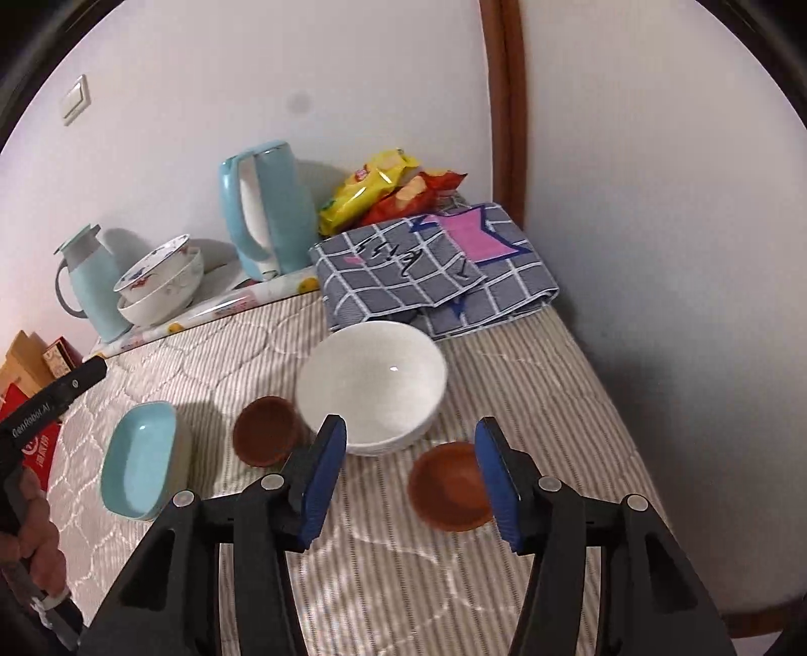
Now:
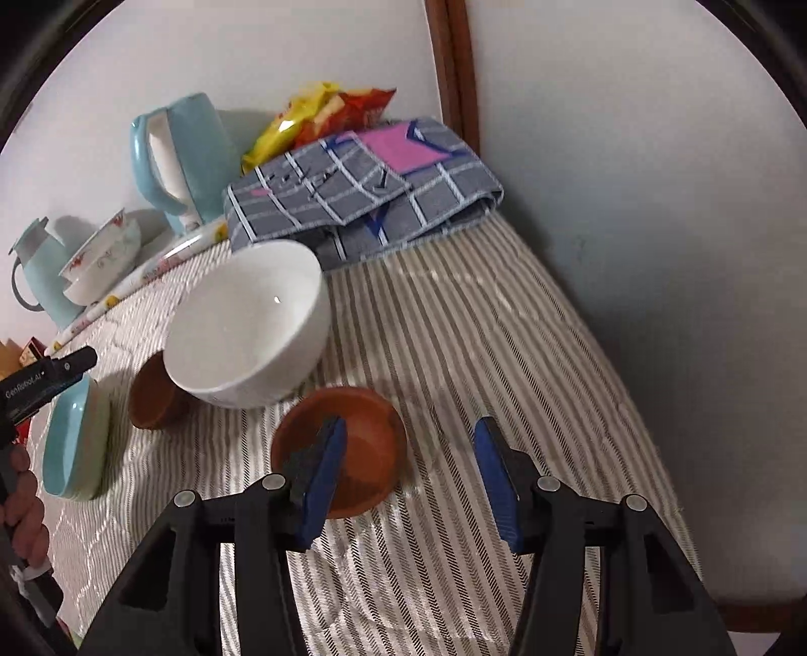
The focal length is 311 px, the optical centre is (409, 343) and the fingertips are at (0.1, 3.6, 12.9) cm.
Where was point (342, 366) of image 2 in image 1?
[443, 426]
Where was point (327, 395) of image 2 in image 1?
[446, 448]
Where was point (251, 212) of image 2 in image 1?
[354, 283]
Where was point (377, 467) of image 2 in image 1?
[477, 499]
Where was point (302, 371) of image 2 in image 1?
[424, 430]
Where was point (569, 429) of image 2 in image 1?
[601, 479]
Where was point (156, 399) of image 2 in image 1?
[270, 440]
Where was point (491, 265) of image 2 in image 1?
[546, 351]
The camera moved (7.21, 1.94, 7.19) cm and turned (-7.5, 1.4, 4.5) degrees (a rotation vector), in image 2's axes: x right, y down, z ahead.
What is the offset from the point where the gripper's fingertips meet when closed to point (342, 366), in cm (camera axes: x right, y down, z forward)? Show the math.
Match in image 1: (443, 426)
Lens distortion: small
Without the rotation = (443, 426) rotated by (7.5, -1.4, -4.5) degrees = (439, 381)
Parallax in x = 439 - 342 = 97 px
Pixels from centre = 439 - 409 = 30 px
Depth = (focal length × move right - pixels from centre × move ahead) / parallax = (311 × 7.21 - 30 × 7.19) / 97 = (2242.31 - 215.7) / 97 = 2026.61 / 97 = 20.9 cm
Right of the camera = (x - centre x) × depth / focal length = (342 - 409) × 20.9 / 311 = -4.5 cm
Down from the camera = (y - centre y) × depth / focal length = (366 - 343) × 20.9 / 311 = 1.5 cm
From the fingertips = (right, down, depth) - fingertips = (-4.5, 1.5, 20.9) - (0.1, 3.6, 12.9) = (-4.6, -2.1, 8.0) cm
Between the fingers? no
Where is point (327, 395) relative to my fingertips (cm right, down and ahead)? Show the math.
Match in image 1: (446, 448)
Lens distortion: small
Without the rotation = (446, 448) rotated by (7.5, -1.4, -4.5) degrees = (443, 401)
Parallax in x = 443 - 327 = 116 px
Pixels from centre = 443 - 409 = 34 px
Depth = (focal length × move right - pixels from centre × move ahead) / parallax = (311 × 7.21 - 34 × 7.19) / 116 = (2242.31 - 244.46) / 116 = 1997.85 / 116 = 17.2 cm
Right of the camera ≈ -4.7 cm
Down from the camera ≈ 2.9 cm
From the fingertips = (right, down, depth) - fingertips = (-4.7, 2.9, 17.2) - (0.1, 3.6, 12.9) = (-4.8, -0.7, 4.3) cm
Between the fingers? no
